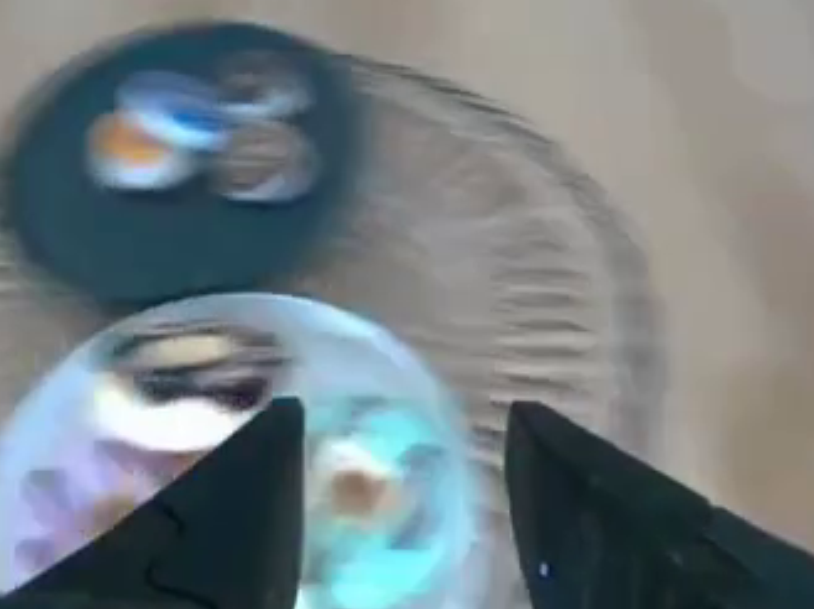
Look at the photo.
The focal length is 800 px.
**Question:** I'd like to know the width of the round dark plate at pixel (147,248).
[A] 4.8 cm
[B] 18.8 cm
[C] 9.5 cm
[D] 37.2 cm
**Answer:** B

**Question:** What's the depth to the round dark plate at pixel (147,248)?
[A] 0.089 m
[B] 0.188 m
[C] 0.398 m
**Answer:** C

